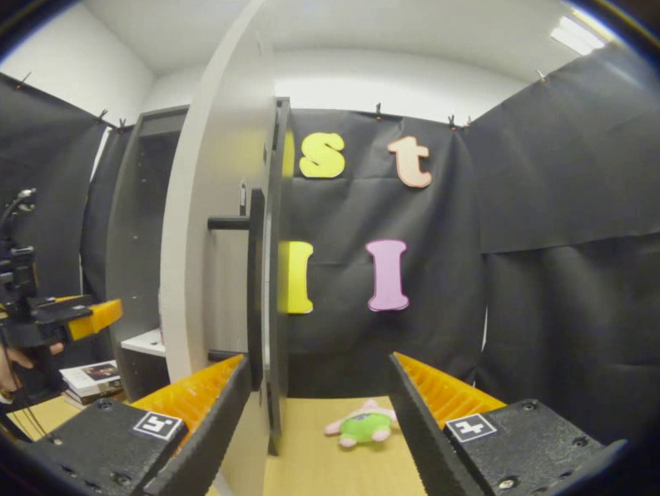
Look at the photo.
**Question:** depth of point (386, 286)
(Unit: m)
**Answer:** Around 0.973 metres.

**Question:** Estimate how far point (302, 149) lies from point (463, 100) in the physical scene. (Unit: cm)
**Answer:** They're about 101.4 centimetres apart.

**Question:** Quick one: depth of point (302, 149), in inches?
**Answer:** I'd say 40.3 inches.

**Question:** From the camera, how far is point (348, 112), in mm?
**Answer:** Roughly 1072 millimetres.

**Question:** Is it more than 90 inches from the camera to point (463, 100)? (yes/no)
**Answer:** No

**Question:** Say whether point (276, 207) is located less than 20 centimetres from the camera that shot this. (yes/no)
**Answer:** No

